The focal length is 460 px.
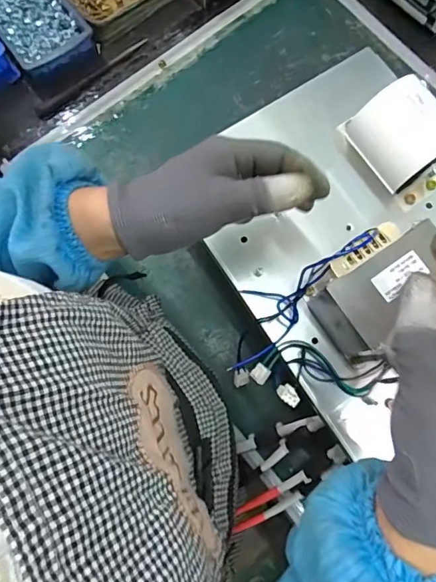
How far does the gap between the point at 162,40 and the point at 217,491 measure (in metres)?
0.54

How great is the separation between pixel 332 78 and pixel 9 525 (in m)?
0.45

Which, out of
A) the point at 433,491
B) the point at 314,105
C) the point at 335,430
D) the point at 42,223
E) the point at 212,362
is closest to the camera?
the point at 433,491

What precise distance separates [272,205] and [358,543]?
0.617 feet

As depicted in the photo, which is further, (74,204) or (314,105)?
(314,105)

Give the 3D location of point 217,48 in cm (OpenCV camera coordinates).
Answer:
(-0.1, -32.0, 58.1)

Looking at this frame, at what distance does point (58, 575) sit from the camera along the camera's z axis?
0.19 metres

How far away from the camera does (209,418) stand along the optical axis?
0.40 metres

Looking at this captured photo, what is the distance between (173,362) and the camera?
40.5cm

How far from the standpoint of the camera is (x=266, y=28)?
0.58 metres

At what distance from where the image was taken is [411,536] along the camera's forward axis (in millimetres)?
219

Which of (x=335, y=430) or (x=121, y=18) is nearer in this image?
(x=335, y=430)

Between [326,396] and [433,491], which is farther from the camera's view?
[326,396]

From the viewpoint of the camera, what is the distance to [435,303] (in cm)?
19.3

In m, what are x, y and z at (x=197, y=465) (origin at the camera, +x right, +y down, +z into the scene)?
(-0.014, 0.130, 0.363)

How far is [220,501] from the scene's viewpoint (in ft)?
1.32

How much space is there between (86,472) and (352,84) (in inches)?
17.13

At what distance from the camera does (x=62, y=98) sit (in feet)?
1.86

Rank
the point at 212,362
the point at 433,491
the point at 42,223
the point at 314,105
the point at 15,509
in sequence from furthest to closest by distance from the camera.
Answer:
1. the point at 212,362
2. the point at 314,105
3. the point at 42,223
4. the point at 433,491
5. the point at 15,509

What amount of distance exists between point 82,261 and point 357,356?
24.1cm

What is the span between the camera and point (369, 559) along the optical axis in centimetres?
23.2

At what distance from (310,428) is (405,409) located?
28.3cm

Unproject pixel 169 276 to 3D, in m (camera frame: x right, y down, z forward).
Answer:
(-0.054, -0.018, 0.533)
